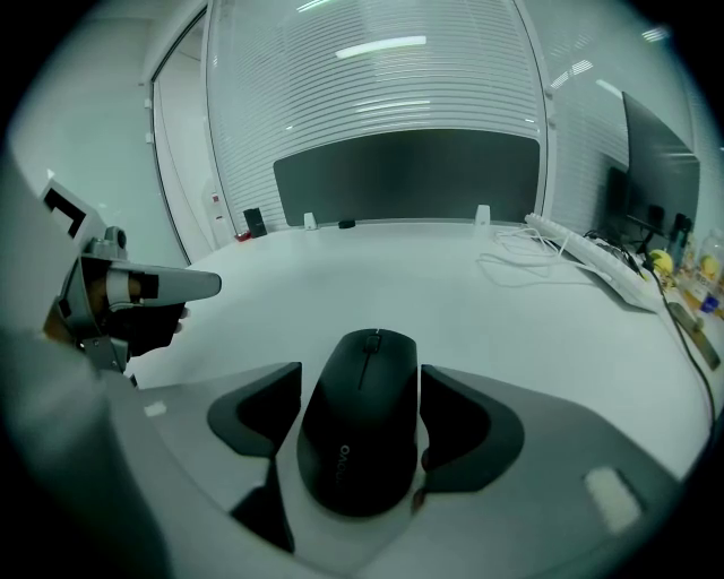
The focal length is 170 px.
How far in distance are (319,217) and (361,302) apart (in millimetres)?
446

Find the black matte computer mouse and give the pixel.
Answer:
[358, 448]

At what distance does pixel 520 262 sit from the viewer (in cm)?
21.7

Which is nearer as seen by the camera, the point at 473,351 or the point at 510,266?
the point at 473,351

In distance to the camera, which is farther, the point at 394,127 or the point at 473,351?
the point at 394,127

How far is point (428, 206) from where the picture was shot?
1.406 feet

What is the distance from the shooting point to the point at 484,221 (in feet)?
1.285

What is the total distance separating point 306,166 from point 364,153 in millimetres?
190

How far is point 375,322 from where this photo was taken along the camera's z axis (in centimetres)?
16.0

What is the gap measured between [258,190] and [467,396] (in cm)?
79.8

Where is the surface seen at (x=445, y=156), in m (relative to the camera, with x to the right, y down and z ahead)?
(0.205, -0.316, 0.347)

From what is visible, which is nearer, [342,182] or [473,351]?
[473,351]

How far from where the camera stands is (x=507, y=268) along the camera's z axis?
0.208 metres

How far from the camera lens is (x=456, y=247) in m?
0.292

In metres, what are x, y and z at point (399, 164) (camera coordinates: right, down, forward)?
(0.096, -0.310, 0.390)

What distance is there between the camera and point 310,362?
0.423ft

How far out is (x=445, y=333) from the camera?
137 mm

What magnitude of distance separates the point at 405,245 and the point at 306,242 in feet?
0.850
